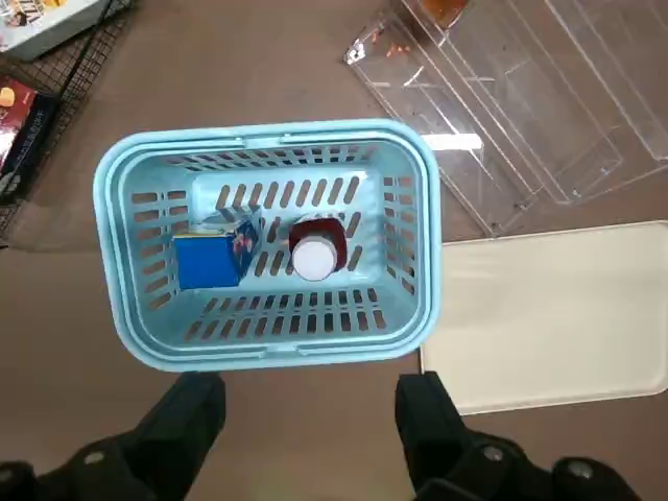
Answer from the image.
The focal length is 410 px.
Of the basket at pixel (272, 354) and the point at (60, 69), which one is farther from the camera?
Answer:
Farther: the point at (60, 69)
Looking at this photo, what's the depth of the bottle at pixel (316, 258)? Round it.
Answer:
Approximately 36 cm.
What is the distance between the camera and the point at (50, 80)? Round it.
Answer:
51 cm or so.
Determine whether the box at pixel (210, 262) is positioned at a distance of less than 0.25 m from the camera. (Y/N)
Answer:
N.
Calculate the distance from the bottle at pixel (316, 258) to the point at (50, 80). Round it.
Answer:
Approximately 45 cm.
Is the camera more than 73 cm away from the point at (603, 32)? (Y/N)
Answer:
N.
